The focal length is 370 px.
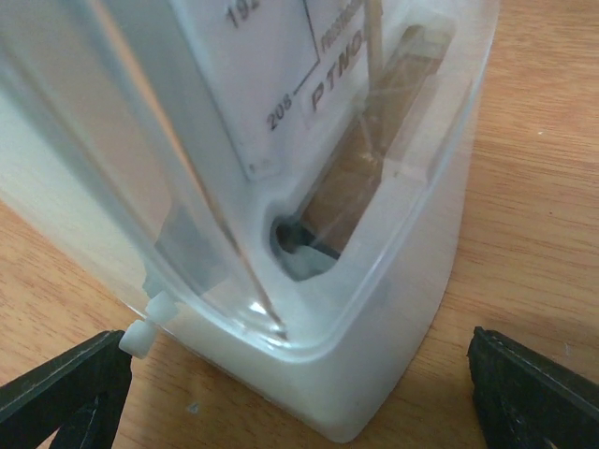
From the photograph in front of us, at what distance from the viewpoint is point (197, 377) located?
0.347 ft

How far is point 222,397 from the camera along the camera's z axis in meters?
0.102

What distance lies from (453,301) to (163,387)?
88 millimetres

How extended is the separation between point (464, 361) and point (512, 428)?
0.021 meters

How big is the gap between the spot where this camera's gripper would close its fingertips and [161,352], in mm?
45

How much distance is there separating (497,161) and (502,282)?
0.149ft

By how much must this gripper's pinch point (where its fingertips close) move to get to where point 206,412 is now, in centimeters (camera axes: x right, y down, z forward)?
(-2.6, 1.9, 0.6)

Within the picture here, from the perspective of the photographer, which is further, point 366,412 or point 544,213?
point 544,213

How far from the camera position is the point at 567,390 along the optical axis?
62 millimetres

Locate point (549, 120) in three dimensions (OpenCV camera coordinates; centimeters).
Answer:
(9.3, -3.8, 13.4)

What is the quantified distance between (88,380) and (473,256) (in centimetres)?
10.7

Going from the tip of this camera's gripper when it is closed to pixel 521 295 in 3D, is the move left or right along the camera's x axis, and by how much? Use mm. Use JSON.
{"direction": "right", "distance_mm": 64}

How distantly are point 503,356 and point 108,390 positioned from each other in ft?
0.293

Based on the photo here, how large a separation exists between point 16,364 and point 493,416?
0.138 metres

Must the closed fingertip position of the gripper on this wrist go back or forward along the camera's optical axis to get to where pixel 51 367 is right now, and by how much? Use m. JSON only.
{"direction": "back", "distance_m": 0.024}

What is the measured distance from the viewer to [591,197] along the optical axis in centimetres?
11.7

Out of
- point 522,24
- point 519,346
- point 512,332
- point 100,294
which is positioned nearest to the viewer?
point 519,346

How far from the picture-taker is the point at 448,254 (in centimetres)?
10.8

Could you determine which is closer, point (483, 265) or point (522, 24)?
point (483, 265)

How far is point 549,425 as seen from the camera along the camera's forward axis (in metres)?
0.066

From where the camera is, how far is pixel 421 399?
0.313ft

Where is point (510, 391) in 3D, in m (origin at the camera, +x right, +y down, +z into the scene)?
(0.045, 0.036, 0.077)

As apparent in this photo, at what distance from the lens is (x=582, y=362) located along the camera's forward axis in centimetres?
9.5

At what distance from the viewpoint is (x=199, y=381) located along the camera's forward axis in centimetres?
10.5

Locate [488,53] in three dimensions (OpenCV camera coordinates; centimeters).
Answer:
(8.0, -7.1, 15.3)

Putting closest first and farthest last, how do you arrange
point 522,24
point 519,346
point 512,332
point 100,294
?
point 519,346, point 512,332, point 100,294, point 522,24

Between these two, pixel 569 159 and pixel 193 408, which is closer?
pixel 193 408
